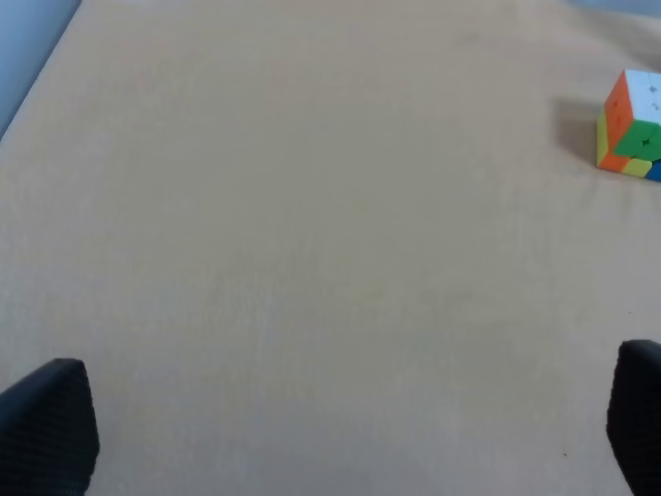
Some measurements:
What depth would a depth sensor at the camera report for the cube at [632, 124]? Answer in cm. A rough figure will do. Return JSON.
=> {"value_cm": 45}
How far from the camera would you say the point at [531, 126] is? Answer in cm. A rough figure will do. Return JSON.
=> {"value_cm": 51}
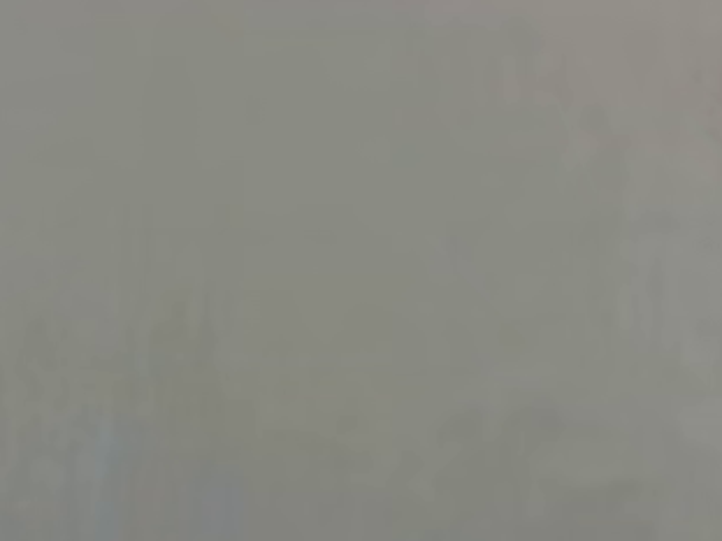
What depth would a depth sensor at the camera report for the point at [384, 205]? Answer in cm. A rough figure will do. Return JSON.
=> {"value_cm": 46}
How far from the camera would you say the point at [602, 135] is? Answer in cm. A rough figure will do. Return JSON.
=> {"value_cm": 49}
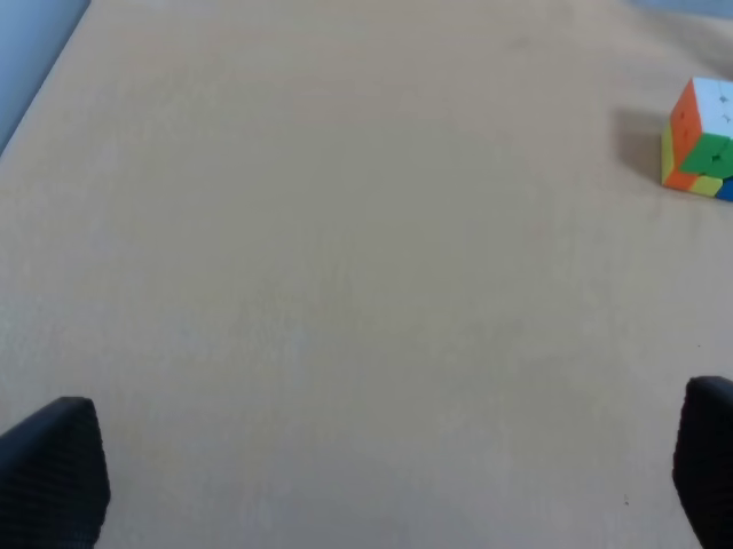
What depth would a depth sensor at the camera report for the multicoloured puzzle cube at [701, 140]? Answer in cm. A rough figure will do. Return JSON.
=> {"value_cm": 45}
How far from the camera would you say the point at [557, 200] is? Answer in cm. A rough figure will do. Return JSON.
=> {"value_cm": 47}
